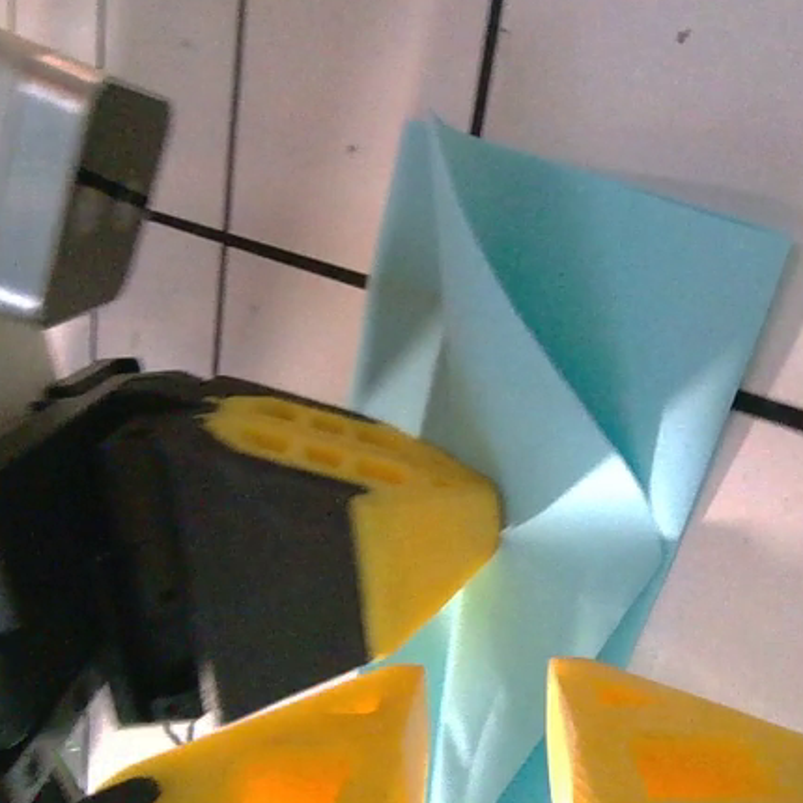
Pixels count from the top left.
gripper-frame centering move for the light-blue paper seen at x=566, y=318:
Right 1.7 cm and up 2.6 cm.
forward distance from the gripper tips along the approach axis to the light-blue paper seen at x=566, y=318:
7.3 cm.
